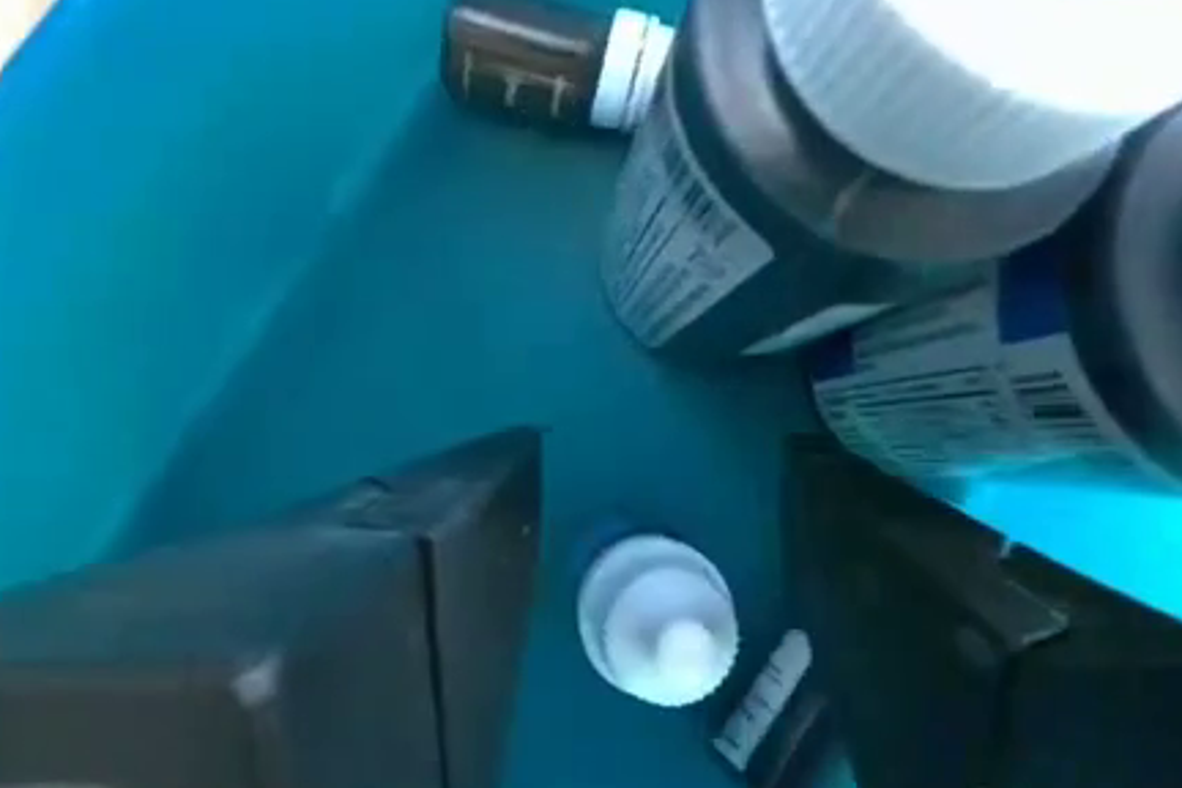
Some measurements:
1. Against the small white-capped bottle at (655, 619), is the small brown bottle at (545, 61) down or up in the picture?
Up.
2. In the robot's view, is the small white-capped bottle at (655, 619) wider than 0.03 meters? Reply YES or NO.
NO.
